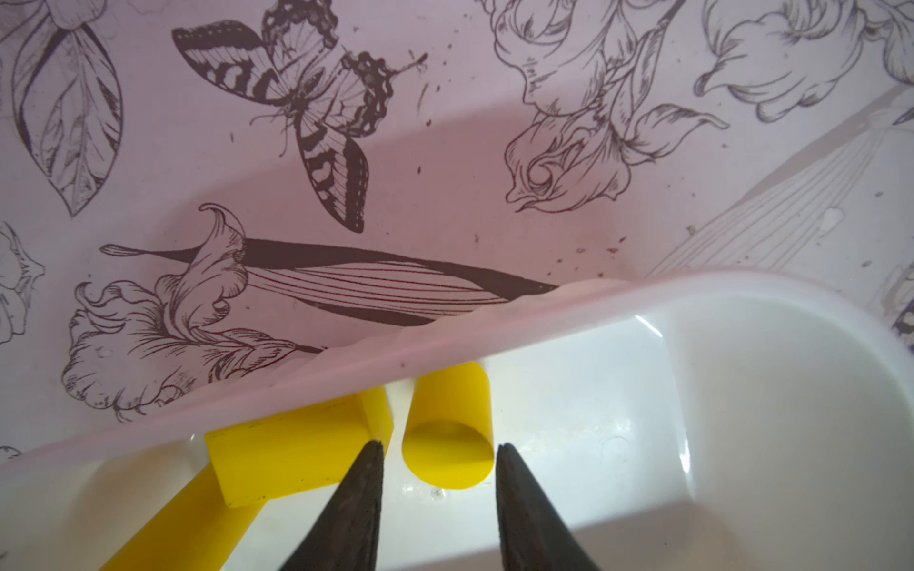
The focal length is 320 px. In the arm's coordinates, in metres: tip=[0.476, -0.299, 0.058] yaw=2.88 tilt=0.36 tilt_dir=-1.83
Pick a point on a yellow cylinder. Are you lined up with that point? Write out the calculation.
Yellow cylinder: at (448, 445)
Going straight down, the gripper lands at: (442, 445)
Gap right in the image ~ 0.002 m
Gap up in the image ~ 0.000 m
Image right, in the arm's axes = (cos(yaw), sin(yaw)) = (cos(2.88), sin(2.88)) = (-0.966, 0.259)
Image up, in the arm's axes = (-sin(yaw), cos(yaw)) = (-0.259, -0.966)
Move = gap right * image right + gap up * image up = 0.002 * (-0.966, 0.259) + 0.000 * (-0.259, -0.966) = (-0.002, 0.001) m
New position = tip + move = (0.476, -0.299) + (-0.002, 0.001) = (0.474, -0.298) m
Distance to move = sqrt((-0.002)**2 + 0.001**2) = 0.002 m
Lined up (within 0.02 m)? 0.002 < 0.02, so yes
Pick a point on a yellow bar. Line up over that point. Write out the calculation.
Yellow bar: at (287, 457)
Going straight down, the gripper lands at: (442, 445)
Gap right in the image ~ -0.053 m
Gap up in the image ~ -0.008 m
Image right, in the arm's axes = (cos(yaw), sin(yaw)) = (cos(2.88), sin(2.88)) = (-0.966, 0.259)
Image up, in the arm's axes = (-sin(yaw), cos(yaw)) = (-0.259, -0.966)
Move = gap right * image right + gap up * image up = -0.053 * (-0.966, 0.259) + (-0.008) * (-0.259, -0.966) = (0.053, -0.006) m
New position = tip + move = (0.476, -0.299) + (0.053, -0.006) = (0.529, -0.305) m
Distance to move = sqrt(0.053**2 + (-0.006)**2) = 0.053 m
Already lined up (within 0.02 m)? 0.053 >= 0.02, so no
